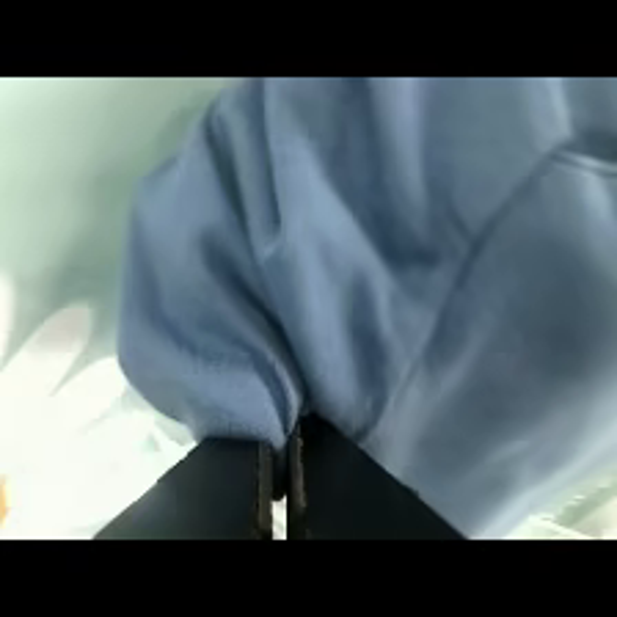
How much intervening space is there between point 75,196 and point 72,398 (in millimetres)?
52

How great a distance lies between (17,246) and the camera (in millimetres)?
152

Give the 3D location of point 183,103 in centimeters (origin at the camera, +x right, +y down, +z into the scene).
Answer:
(-2.6, -5.5, 16.7)

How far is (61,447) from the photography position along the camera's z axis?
0.571 ft

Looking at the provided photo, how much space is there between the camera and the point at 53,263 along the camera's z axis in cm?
15.9

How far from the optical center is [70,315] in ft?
0.542

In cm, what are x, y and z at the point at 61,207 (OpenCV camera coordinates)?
(-5.3, -2.6, 15.6)

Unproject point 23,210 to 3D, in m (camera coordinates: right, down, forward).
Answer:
(-0.060, -0.025, 0.151)

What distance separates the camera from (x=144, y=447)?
191 mm

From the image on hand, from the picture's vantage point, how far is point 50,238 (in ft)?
0.513

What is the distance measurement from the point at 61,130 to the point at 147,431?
0.085 meters

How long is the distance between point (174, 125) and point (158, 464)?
0.315 feet

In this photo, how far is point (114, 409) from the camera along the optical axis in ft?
0.593

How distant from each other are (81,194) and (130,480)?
0.274 ft

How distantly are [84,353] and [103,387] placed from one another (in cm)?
1.1

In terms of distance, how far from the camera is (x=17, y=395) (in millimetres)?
163

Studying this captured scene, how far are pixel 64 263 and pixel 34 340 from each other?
0.067 ft

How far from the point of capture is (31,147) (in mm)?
148
